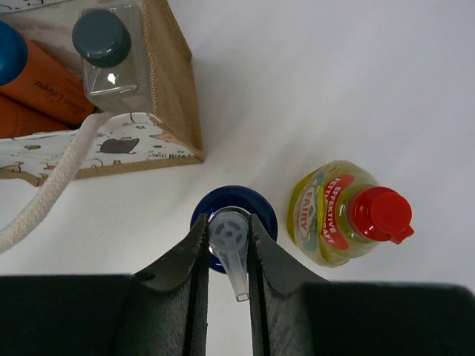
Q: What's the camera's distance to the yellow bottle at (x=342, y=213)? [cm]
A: 17.2 centimeters
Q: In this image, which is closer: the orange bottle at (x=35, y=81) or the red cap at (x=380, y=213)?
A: the red cap
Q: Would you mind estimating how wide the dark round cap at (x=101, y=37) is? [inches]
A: 1.4 inches
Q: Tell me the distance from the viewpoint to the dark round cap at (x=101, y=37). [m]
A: 0.187 meters
